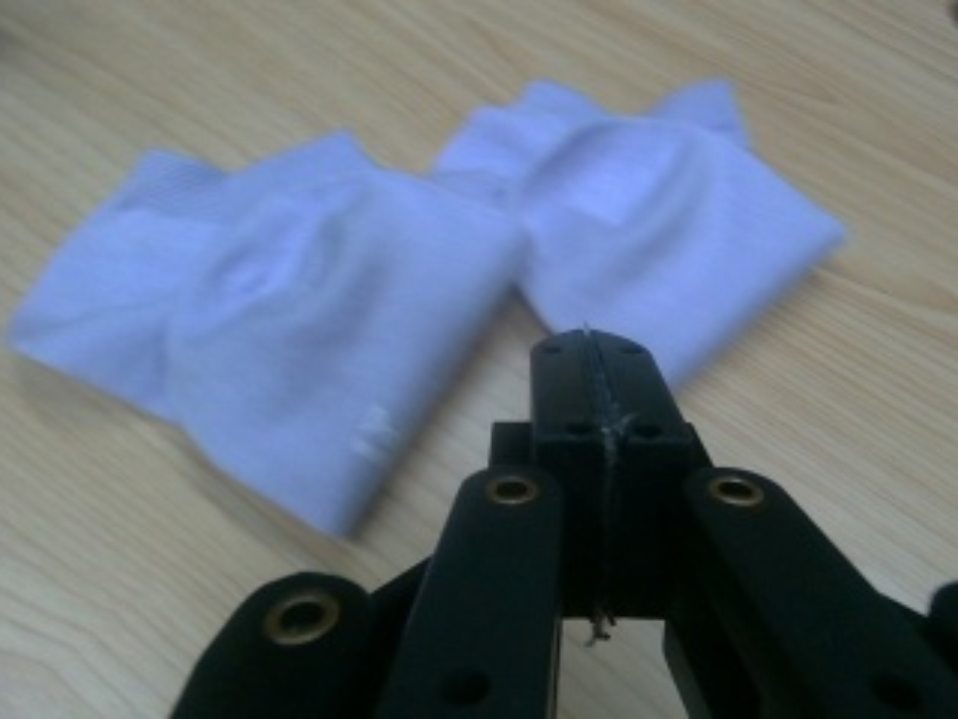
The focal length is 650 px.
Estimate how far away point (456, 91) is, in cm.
21.7
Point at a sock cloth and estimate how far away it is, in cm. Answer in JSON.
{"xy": [267, 298], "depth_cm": 16.0}
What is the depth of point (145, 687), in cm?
12.5
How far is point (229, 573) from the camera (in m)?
0.136
